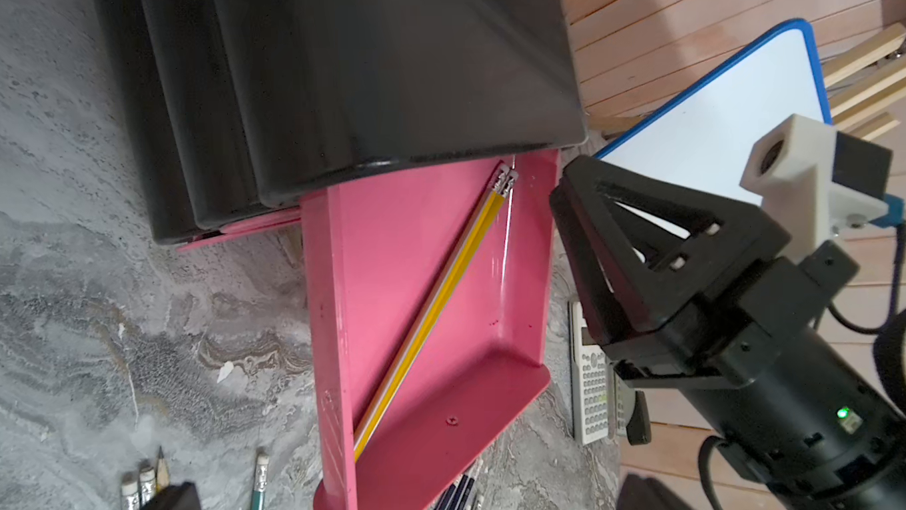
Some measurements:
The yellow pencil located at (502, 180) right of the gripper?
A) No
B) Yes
B)
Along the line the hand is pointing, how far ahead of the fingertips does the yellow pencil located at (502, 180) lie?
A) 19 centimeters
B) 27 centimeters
A)
